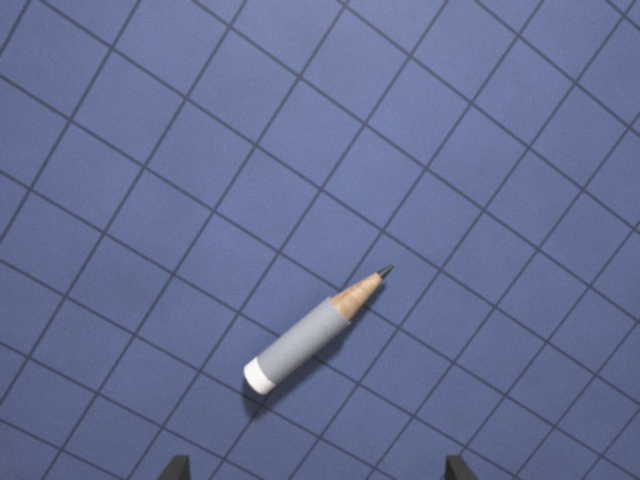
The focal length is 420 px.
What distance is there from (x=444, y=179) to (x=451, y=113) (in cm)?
3.3

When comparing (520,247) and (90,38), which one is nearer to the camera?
(90,38)

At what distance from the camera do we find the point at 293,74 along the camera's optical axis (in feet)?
0.664

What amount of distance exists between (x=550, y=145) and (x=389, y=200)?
89 millimetres

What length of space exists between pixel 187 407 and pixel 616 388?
0.249 m

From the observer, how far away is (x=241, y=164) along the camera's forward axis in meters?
0.208

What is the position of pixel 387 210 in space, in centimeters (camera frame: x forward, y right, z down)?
(21.8, 3.5, -1.5)

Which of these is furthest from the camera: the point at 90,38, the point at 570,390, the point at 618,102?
the point at 570,390

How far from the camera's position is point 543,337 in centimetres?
23.9

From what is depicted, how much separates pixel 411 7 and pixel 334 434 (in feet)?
0.748

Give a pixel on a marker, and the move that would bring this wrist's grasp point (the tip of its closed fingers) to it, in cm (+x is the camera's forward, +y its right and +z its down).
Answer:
[310, 334], offset (10.1, -0.4, -1.3)

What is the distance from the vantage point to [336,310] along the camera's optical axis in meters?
0.208

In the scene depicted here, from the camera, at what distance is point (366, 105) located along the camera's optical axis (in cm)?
20.8

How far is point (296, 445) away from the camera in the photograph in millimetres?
239

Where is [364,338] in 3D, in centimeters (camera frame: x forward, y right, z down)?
(23.0, 2.4, 5.4)

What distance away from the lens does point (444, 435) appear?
0.245m

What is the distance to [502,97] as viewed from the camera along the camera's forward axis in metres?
0.213
